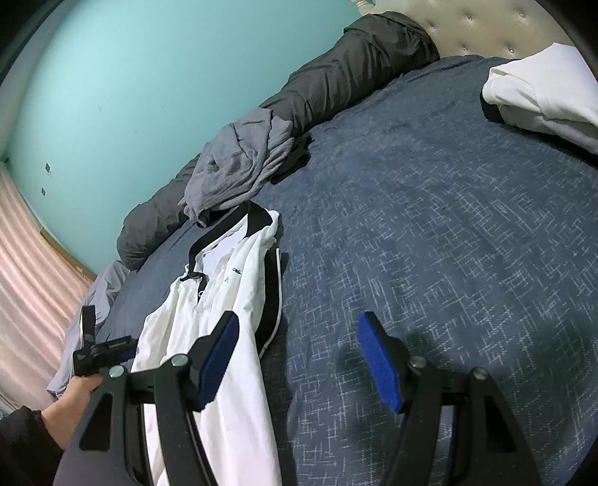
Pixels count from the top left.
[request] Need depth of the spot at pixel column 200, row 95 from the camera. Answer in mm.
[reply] 813 mm
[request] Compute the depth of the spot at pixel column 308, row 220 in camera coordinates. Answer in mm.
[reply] 323 mm
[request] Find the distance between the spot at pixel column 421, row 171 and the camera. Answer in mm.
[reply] 236 mm
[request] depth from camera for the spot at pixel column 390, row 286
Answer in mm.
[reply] 174 mm
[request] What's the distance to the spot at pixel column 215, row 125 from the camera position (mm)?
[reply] 917 mm
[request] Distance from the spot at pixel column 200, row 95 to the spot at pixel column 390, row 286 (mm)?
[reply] 1145 mm
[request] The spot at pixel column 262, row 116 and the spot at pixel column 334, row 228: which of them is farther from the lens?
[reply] the spot at pixel column 262, row 116
